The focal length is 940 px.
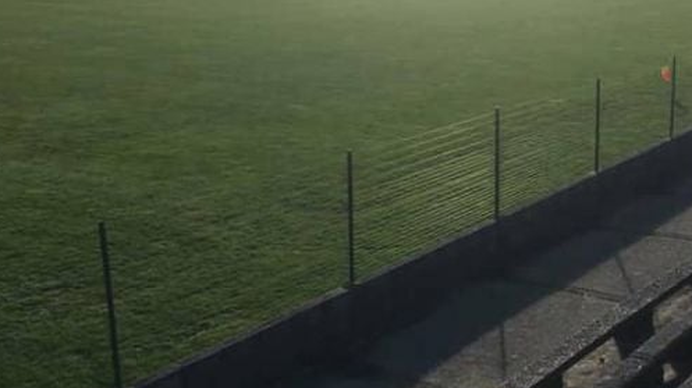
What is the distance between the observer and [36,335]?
7562 millimetres

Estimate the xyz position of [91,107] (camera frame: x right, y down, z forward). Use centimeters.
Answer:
(-446, -153, 1706)

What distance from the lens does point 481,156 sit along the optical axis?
38.8ft

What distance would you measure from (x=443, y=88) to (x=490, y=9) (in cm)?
2060

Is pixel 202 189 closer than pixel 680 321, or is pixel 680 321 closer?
pixel 680 321

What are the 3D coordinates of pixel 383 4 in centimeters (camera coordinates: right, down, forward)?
(165, -830, 4110)

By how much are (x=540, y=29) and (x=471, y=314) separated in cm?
2238

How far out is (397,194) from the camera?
10790 millimetres

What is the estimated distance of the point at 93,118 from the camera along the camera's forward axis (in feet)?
52.7

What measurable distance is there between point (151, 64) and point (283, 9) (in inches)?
677

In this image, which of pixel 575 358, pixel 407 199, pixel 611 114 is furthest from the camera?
pixel 611 114

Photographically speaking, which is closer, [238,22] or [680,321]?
[680,321]

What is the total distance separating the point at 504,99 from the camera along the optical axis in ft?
55.7

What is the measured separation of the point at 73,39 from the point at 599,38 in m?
15.2

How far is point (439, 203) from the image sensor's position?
10119mm

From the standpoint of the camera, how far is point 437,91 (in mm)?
18005

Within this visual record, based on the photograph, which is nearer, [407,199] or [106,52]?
[407,199]

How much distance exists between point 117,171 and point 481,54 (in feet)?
42.7

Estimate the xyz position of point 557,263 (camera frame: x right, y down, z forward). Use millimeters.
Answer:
(2124, 702, 9362)

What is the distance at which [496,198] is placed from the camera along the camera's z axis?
9223 mm

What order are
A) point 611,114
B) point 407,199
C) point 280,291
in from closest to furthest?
point 280,291 → point 407,199 → point 611,114

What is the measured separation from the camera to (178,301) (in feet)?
26.6

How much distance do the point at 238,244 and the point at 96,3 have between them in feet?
113
